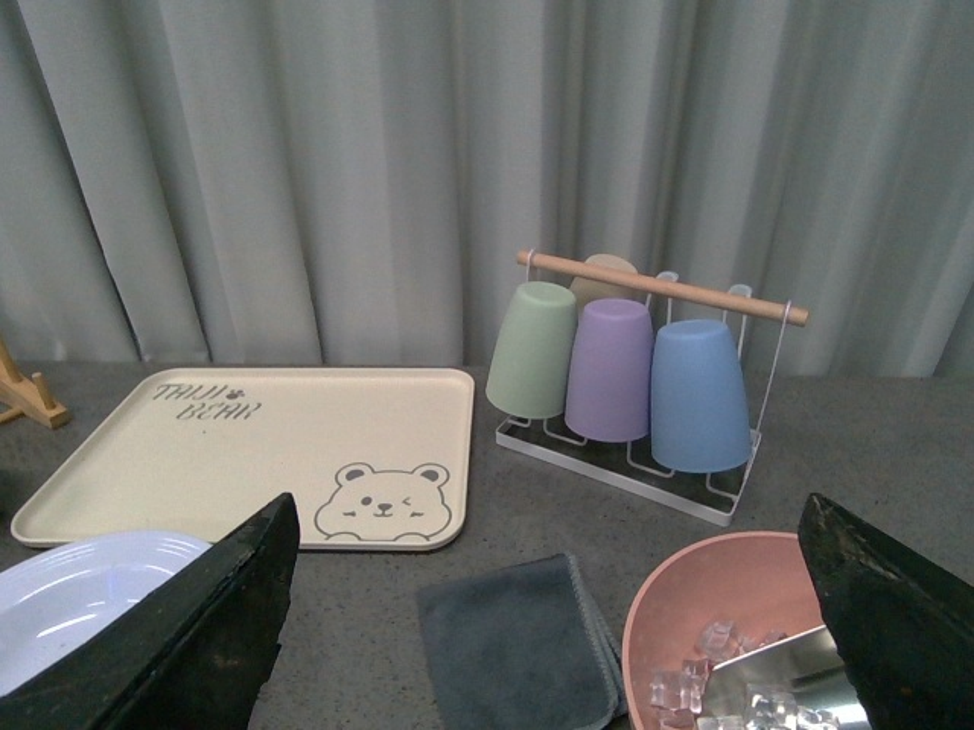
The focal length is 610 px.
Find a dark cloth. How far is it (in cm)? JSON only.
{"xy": [518, 641], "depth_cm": 40.7}
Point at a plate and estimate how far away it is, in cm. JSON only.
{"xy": [76, 607], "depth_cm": 42.3}
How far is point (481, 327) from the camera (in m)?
0.747
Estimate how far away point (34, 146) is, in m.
0.613
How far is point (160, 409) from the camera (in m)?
0.668
